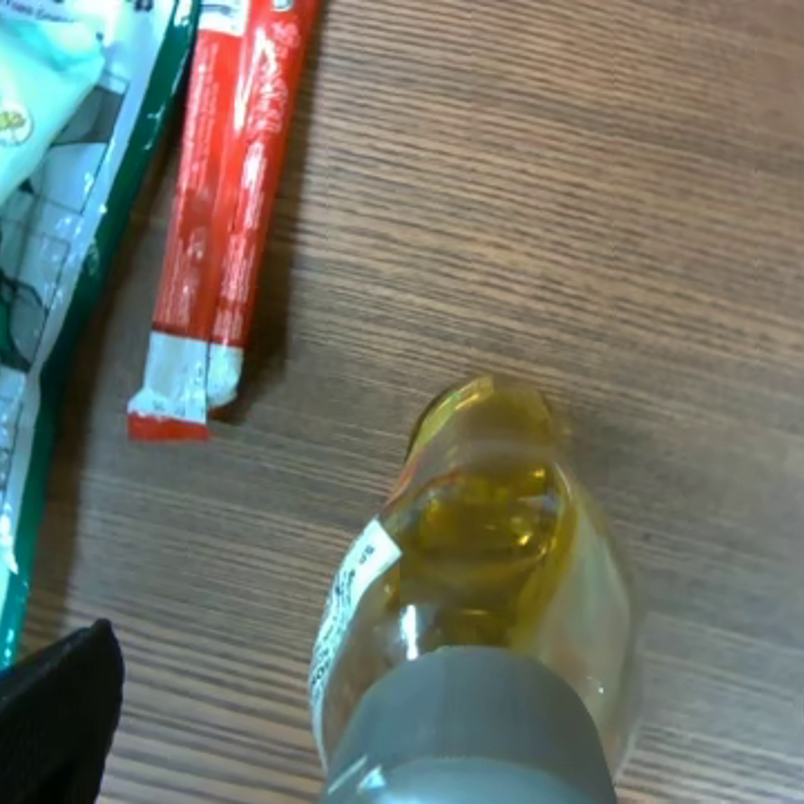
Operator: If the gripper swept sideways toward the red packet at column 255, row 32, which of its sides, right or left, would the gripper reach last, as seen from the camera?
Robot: Left.
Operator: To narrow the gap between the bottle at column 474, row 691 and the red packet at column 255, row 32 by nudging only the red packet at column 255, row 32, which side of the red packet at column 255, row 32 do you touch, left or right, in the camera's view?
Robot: Left.
